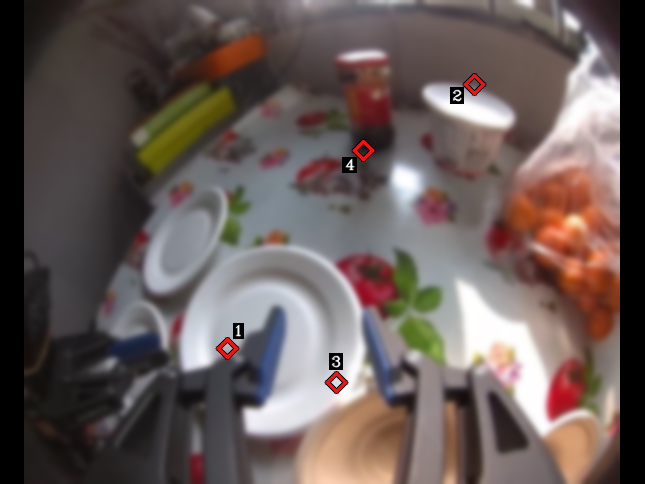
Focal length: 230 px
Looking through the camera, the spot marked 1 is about 0.183 m away.
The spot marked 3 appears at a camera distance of 0.142 m.
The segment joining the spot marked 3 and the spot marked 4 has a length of 0.286 m.
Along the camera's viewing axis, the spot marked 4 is 0.304 m out.
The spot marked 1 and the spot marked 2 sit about 0.550 m from each other.
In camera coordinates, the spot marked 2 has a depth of 0.279 m.
